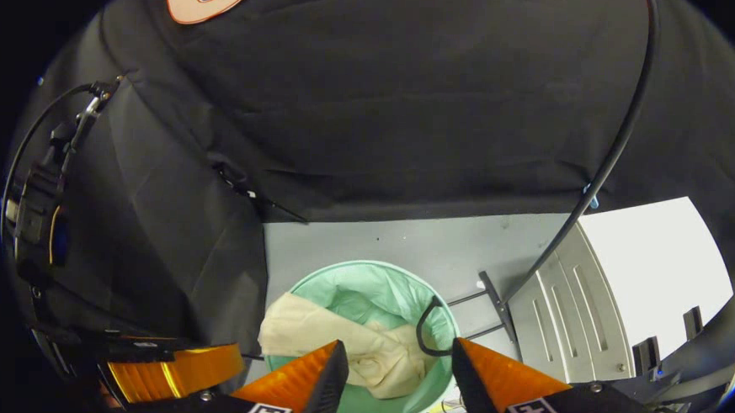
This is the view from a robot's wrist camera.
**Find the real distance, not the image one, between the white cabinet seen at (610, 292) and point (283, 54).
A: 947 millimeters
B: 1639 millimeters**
A

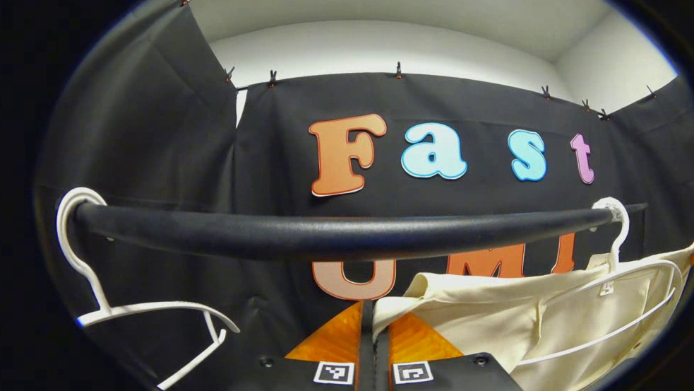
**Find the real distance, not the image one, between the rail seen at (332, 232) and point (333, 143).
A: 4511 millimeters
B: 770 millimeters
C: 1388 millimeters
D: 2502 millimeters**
B

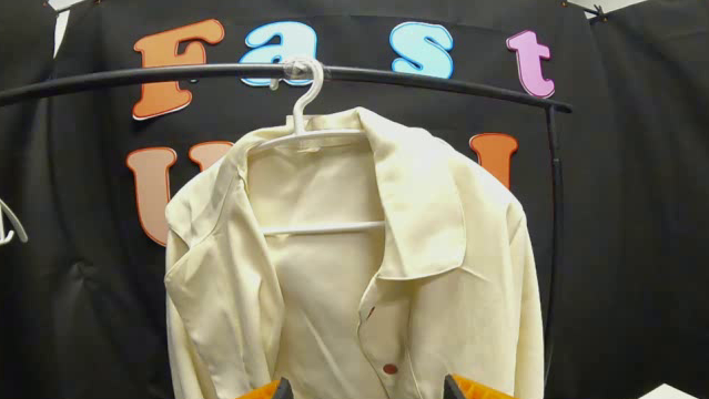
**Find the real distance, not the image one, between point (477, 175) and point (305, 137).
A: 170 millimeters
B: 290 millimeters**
A

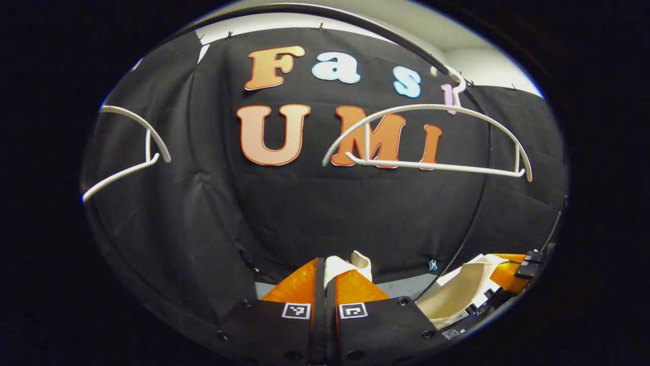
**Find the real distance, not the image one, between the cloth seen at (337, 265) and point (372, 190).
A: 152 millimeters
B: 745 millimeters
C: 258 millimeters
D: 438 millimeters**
B

